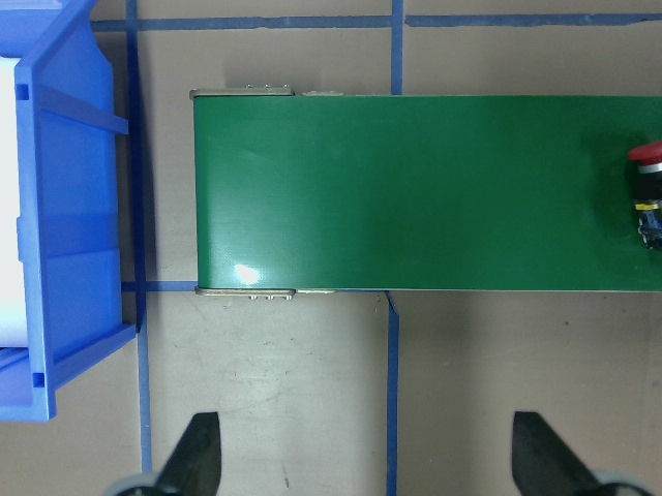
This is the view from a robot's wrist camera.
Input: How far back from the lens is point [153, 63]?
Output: Roughly 44.5 cm from the viewpoint.
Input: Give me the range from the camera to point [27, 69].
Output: The camera is 31.3 cm from point [27, 69].
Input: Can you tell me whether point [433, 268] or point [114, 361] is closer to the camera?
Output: The closer one is point [433, 268].
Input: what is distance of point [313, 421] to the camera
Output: It's about 47.6 cm away.
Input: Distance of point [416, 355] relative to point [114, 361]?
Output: About 29.7 cm apart.
